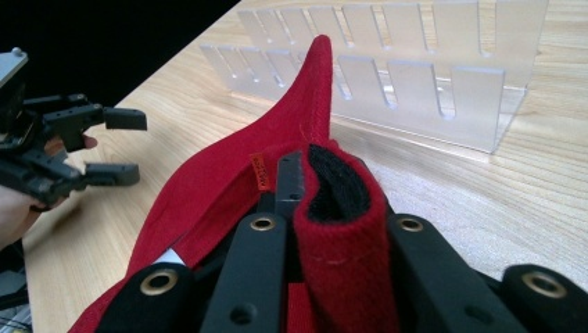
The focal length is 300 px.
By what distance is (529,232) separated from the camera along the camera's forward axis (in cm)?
16.1

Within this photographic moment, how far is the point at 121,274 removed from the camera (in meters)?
0.261

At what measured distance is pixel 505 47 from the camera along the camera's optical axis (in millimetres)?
201

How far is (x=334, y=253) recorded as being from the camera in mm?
61

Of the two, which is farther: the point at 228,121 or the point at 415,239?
the point at 228,121

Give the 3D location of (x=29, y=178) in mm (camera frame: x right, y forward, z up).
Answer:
(-207, 235, -10)

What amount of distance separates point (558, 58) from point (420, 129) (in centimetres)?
11.4

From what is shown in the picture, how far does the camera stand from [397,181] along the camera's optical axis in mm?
210

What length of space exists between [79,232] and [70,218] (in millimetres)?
38

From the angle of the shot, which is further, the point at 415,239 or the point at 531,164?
the point at 531,164

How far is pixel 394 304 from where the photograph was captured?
65 millimetres

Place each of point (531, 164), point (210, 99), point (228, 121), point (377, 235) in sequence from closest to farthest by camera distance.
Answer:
point (377, 235)
point (531, 164)
point (228, 121)
point (210, 99)

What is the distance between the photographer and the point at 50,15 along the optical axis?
69.6 cm

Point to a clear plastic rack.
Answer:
(388, 77)

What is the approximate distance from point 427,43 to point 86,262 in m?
0.366

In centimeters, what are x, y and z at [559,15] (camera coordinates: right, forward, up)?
(21.5, 24.2, 12.1)

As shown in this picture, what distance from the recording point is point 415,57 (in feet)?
0.816
